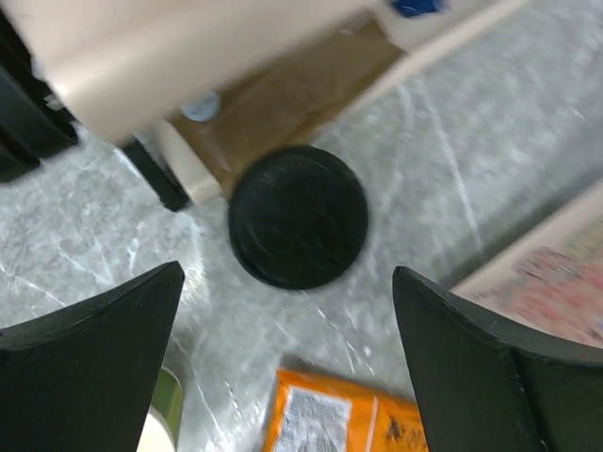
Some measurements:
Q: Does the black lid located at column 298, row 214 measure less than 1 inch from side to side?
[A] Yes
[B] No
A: [B]
